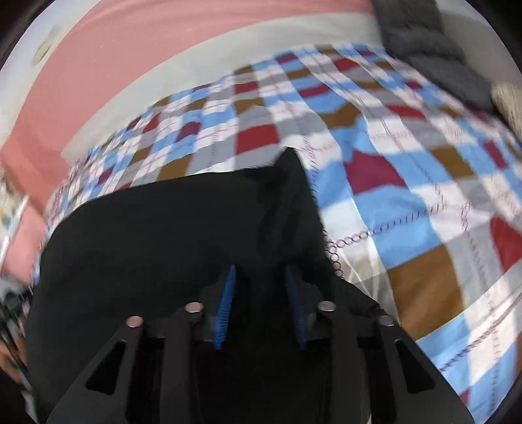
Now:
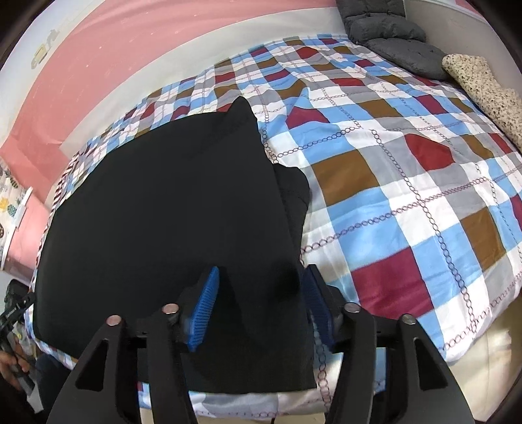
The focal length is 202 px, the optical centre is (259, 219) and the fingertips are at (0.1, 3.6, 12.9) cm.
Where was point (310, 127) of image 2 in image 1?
[385, 197]
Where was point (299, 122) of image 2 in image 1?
[368, 183]
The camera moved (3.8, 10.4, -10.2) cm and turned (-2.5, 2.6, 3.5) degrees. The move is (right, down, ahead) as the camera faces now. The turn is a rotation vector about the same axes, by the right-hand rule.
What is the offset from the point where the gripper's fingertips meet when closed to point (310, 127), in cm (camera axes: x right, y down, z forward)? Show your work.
Same point in image 1: (385, 197)
Lens distortion: too large to triangulate
Estimated depth ≈ 28.2 cm
Right of the camera ≈ 7.9 cm
Down from the camera ≈ -14.3 cm
From the fingertips = (right, down, depth) - fingertips = (7.9, -14.3, 28.2) - (0.1, 3.6, 12.9) = (7.8, -17.9, 15.3) cm
Is that point where the fingertips would close? no
